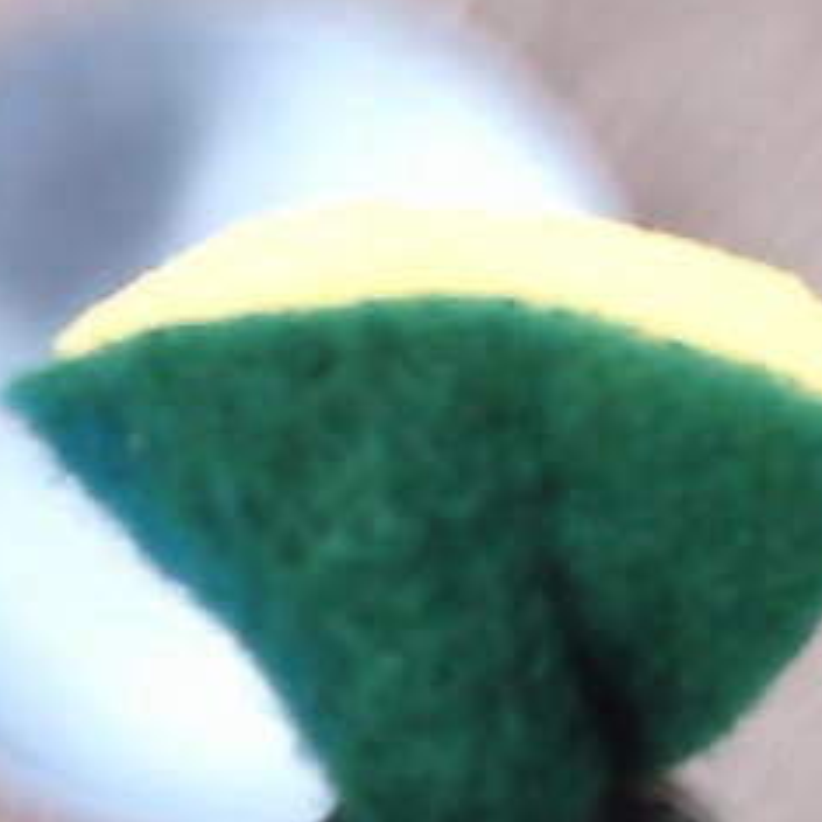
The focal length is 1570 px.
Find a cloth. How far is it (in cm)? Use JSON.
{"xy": [487, 543], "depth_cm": 10.0}
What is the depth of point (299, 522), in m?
0.10
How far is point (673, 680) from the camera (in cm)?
10.9
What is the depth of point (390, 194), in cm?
49.8
